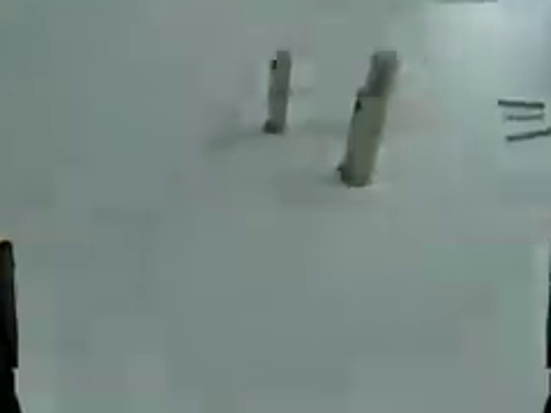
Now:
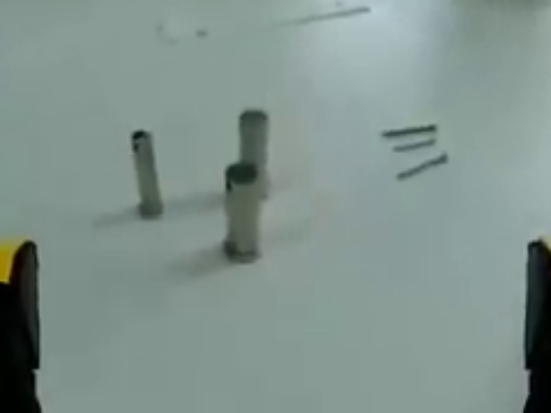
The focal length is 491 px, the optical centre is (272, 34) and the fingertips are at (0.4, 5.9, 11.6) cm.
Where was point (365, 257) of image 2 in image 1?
[468, 200]
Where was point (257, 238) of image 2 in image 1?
[371, 168]
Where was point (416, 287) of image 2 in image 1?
[512, 234]
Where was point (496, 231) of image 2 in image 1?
out of view
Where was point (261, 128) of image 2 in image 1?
[391, 68]
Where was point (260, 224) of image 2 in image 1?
[376, 157]
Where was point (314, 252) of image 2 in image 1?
[424, 191]
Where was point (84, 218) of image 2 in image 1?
[205, 130]
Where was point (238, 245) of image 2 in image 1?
[354, 170]
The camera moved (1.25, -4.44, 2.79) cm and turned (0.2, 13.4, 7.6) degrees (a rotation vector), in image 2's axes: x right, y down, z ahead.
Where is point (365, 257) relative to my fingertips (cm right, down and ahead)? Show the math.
Match in image 1: (468, 200)
Lens distortion: too large to triangulate
Depth by eye ≈ 28.3 cm
Right of the camera ≈ 5.8 cm
Down from the camera ≈ 14.0 cm
From the fingertips = (right, down, depth) - fingertips = (5.8, 14.0, 28.3) - (0.4, 5.9, 11.6) = (5.4, 8.1, 16.7) cm
Between the fingers? no
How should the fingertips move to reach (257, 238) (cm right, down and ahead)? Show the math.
Match in image 1: (371, 168)
Lens distortion: too large to triangulate
Depth by eye ≈ 27.9 cm
Right of the camera ≈ -0.9 cm
Down from the camera ≈ 12.4 cm
From the fingertips = (right, down, depth) - fingertips = (-0.9, 12.4, 27.9) - (0.4, 5.9, 11.6) = (-1.3, 6.5, 16.3) cm
Between the fingers? no
